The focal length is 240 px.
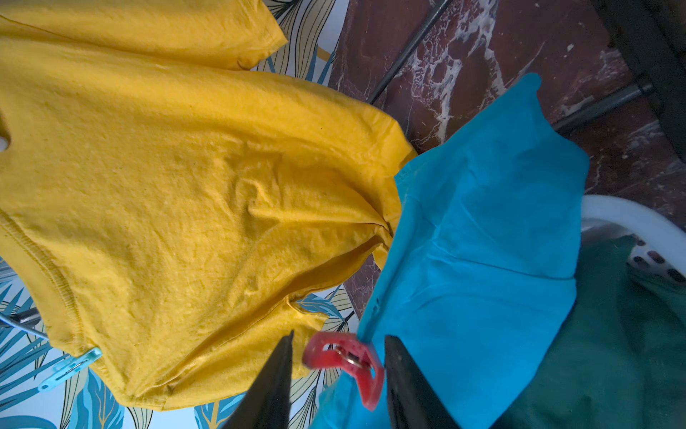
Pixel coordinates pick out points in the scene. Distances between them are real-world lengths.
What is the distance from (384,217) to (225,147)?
11.85 inches

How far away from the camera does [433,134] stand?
0.358m

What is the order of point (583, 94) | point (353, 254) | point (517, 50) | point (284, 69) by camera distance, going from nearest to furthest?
point (583, 94) < point (517, 50) < point (353, 254) < point (284, 69)

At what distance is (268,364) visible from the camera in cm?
7.8

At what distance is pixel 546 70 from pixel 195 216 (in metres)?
0.403

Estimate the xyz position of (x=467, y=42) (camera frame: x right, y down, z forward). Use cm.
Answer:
(15.8, -18.9, 29.0)

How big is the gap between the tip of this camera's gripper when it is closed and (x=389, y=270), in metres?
0.058

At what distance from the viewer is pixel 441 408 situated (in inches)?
2.41

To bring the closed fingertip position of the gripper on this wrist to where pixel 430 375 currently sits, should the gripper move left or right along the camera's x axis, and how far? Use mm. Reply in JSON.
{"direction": "right", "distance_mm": 61}

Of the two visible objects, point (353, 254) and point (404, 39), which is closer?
point (404, 39)

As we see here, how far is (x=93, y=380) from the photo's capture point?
22.23 inches

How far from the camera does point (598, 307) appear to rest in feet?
0.584

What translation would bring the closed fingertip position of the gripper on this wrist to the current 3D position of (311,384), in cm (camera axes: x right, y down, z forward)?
(-7.4, 41.5, 59.8)

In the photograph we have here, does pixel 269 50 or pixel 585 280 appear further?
pixel 269 50

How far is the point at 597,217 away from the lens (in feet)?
0.490

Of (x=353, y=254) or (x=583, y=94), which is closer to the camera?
(x=583, y=94)

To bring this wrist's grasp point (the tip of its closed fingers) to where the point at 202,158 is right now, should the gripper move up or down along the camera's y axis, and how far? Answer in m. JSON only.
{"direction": "up", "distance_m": 0.110}

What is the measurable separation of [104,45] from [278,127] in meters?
0.180

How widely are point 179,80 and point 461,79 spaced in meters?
0.328

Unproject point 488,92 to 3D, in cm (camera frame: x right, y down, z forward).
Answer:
(17.8, -13.0, 28.2)

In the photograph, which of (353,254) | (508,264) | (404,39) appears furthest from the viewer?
(353,254)

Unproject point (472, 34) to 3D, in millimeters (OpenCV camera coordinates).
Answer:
(159, -194, 283)

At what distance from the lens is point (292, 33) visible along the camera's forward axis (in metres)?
0.476

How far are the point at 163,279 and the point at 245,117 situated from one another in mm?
210

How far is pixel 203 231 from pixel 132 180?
0.087m

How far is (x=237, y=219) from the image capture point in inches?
12.40

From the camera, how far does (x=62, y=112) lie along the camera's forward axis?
218 mm
